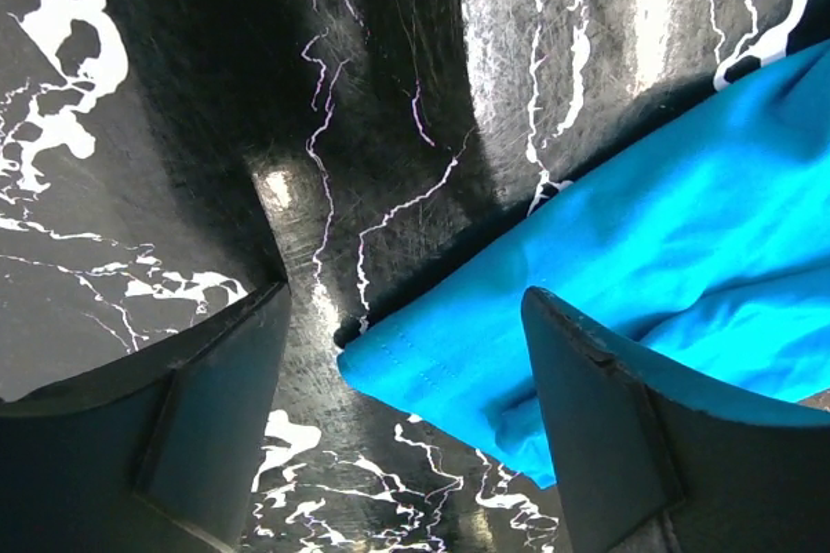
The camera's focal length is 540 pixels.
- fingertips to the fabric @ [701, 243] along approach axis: 0.4 inches
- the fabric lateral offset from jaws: 3.2 inches to the right
